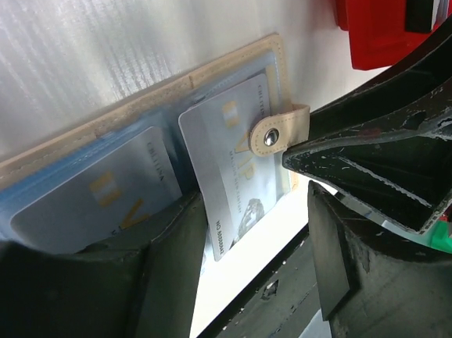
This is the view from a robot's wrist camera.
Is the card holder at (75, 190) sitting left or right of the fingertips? left
